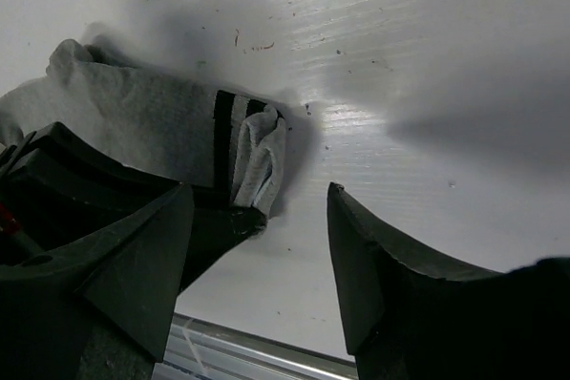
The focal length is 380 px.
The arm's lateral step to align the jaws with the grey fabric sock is 51 mm left.
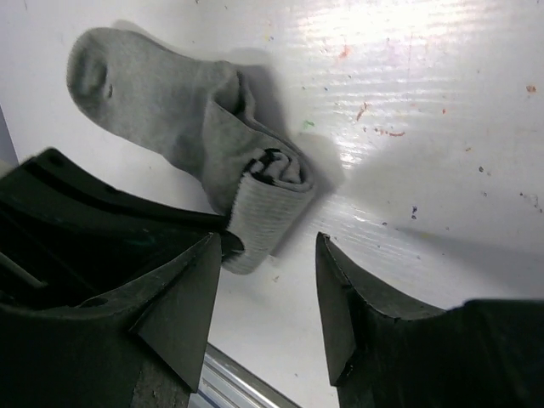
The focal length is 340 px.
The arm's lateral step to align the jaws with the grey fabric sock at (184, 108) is 59 mm left.
